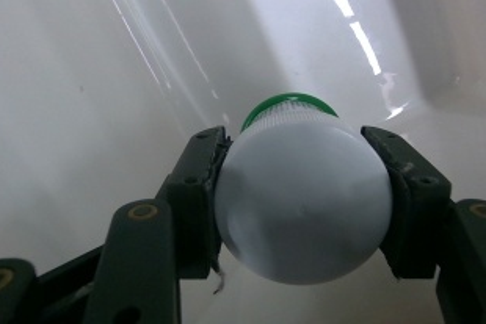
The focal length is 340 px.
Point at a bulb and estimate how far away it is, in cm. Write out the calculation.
Position in the image: (304, 187)
Opposite edges: (245, 263), (354, 132)
Apparent span = sqrt((354 - 245)^2 + (263 - 132)^2) = 170 px
Physical span: about 4.0 cm
Distance = focal length * physical span / apparent span = 340 * 4.0 / 170 = 8.0 cm
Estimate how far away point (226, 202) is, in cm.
7.9
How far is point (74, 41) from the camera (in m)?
0.177
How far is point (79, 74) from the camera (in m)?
0.181
